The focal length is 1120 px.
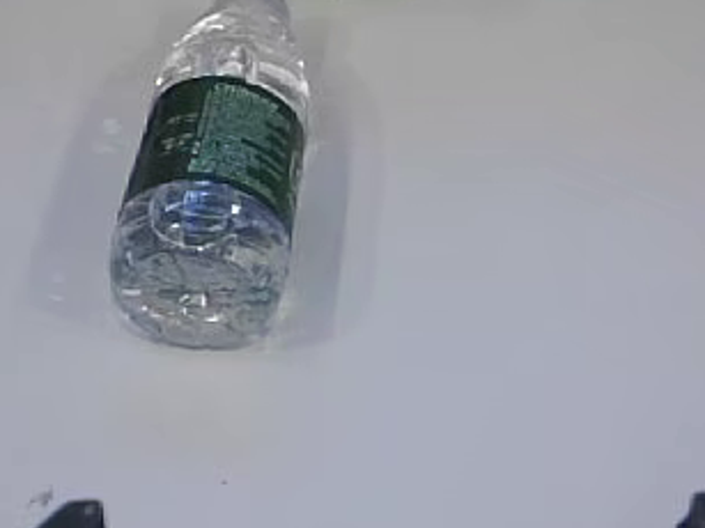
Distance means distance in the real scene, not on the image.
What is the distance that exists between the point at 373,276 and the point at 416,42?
5.58 inches

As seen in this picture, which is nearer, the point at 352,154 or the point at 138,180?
the point at 138,180

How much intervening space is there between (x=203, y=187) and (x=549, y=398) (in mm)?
141

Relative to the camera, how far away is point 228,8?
460 mm

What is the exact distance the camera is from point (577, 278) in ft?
1.41

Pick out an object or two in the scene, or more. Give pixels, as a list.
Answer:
- water bottle [217, 164]

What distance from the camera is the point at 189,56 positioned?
42.4cm

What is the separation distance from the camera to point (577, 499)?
369mm

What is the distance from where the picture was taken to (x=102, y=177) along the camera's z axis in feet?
1.50

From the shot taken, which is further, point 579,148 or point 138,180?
point 579,148

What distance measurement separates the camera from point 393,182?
460 mm

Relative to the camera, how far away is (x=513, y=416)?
389 millimetres

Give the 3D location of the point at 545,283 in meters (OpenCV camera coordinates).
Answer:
(0.074, 0.007, 0.428)

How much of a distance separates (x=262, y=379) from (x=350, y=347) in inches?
1.33

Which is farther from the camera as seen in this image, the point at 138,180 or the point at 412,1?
the point at 412,1

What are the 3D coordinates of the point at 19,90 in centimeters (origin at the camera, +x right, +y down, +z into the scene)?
(-14.0, -7.3, 48.7)

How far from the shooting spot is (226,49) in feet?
1.39

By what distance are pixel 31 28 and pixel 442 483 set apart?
0.937 ft
